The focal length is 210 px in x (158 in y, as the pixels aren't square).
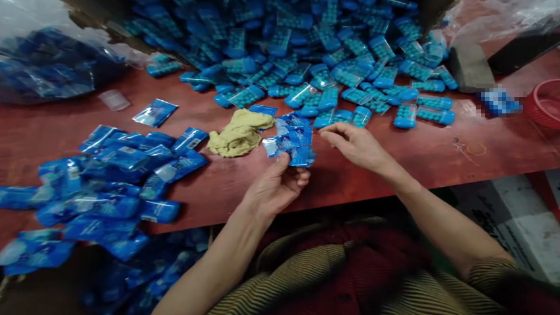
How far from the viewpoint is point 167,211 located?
0.39 meters

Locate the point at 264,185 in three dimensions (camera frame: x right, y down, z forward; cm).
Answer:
(-1.7, 4.8, 29.4)

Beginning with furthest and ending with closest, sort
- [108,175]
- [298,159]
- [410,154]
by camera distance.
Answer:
[108,175]
[410,154]
[298,159]

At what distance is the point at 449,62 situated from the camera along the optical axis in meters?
0.36

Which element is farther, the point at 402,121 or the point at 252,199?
the point at 402,121

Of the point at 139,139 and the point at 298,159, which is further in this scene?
the point at 139,139

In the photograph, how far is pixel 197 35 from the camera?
0.39 metres

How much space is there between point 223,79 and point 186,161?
0.24 metres

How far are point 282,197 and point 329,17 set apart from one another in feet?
1.47

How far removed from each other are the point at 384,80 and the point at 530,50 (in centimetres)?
30.1

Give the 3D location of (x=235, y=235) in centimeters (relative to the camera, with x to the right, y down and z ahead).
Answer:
(-4.9, 12.5, 29.7)

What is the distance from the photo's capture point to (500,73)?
326 millimetres

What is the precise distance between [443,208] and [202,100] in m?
0.49

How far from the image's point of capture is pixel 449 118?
0.33 m

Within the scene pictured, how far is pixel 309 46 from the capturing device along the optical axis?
1.306 ft

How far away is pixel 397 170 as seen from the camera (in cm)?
24.6

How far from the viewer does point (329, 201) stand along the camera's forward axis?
354 millimetres

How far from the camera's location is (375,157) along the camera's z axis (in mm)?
249

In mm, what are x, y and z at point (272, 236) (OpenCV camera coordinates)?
(-6, 193, 437)

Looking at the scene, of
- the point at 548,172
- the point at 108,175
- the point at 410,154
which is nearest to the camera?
the point at 410,154

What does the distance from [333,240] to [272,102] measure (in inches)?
13.62

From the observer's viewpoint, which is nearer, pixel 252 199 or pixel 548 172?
pixel 252 199

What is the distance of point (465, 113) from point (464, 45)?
20.1 centimetres
